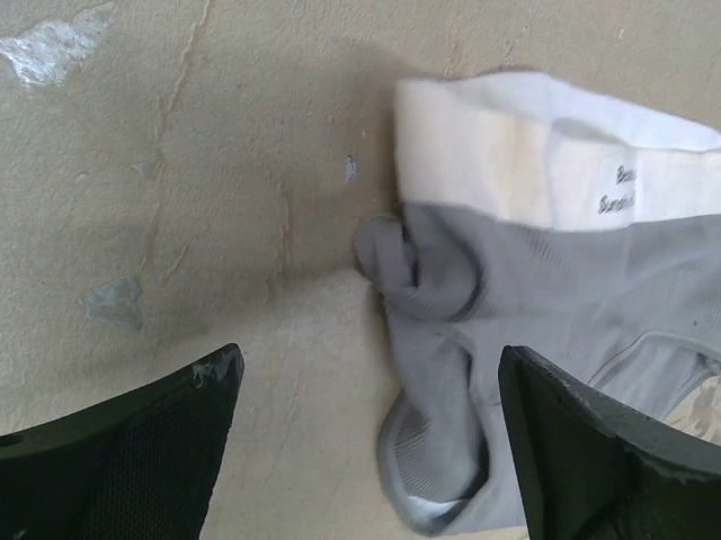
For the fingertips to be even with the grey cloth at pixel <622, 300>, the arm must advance 8 centimeters.
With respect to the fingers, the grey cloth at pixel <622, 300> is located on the right.
